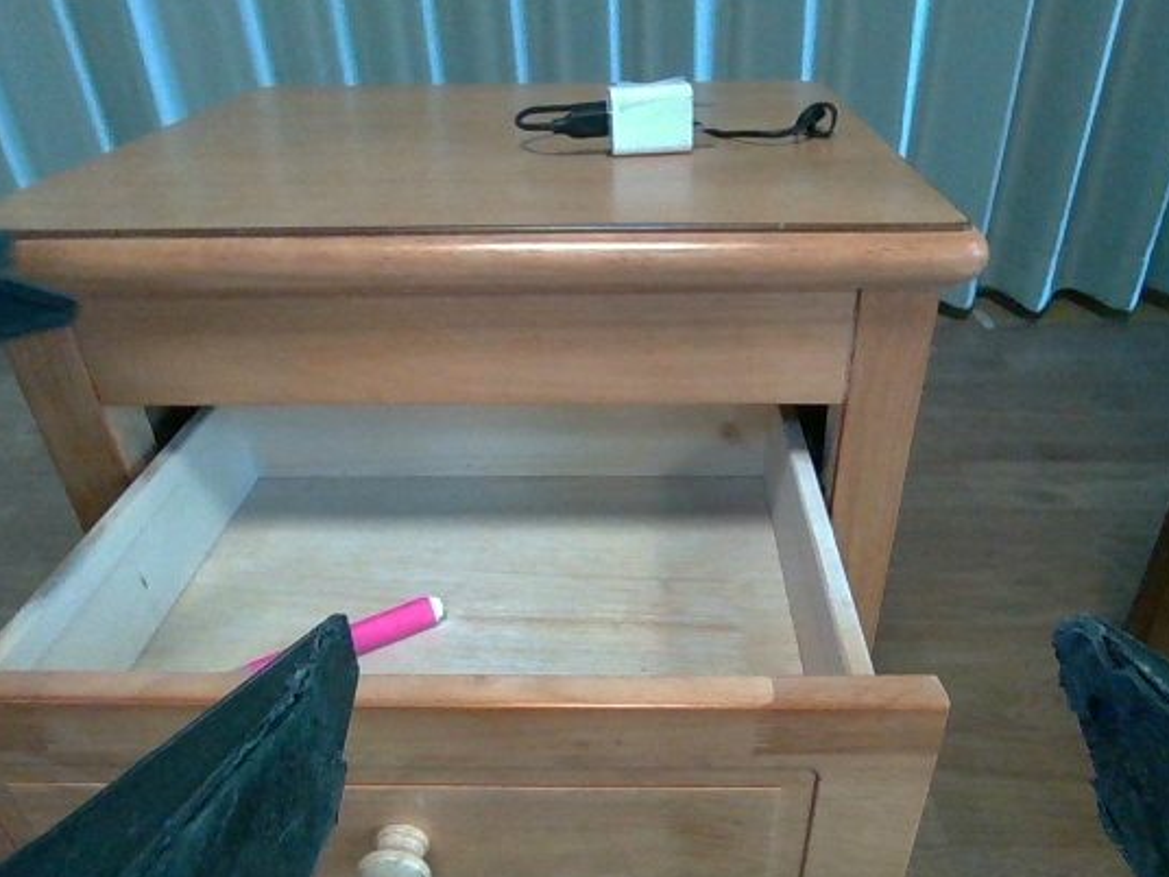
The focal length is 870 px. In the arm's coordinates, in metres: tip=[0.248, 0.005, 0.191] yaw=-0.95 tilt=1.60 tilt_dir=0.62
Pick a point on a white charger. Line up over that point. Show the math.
White charger: pixel (653, 118)
Going straight down, the gripper lands: below the picture
Error right in the picture ≈ 0.006 m
Error up in the picture ≈ 0.441 m
Picture right, in the arm's axes = (cos(yaw), sin(yaw)) = (cos(-0.95), sin(-0.95)) = (0.582, -0.813)
Picture up, in the arm's axes = (-sin(yaw), cos(yaw)) = (0.813, 0.582)
Move = error right · picture right + error up · picture up = 0.006 · (0.582, -0.813) + 0.441 · (0.813, 0.582) = (0.362, 0.252) m
Goal = tip + move = (0.248, 0.005) + (0.362, 0.252) = (0.610, 0.257) m
Length of the move = √(0.362² + 0.252²) = 0.441 m
Already lined up (within 0.02 m)? 0.441 ≥ 0.02, so no
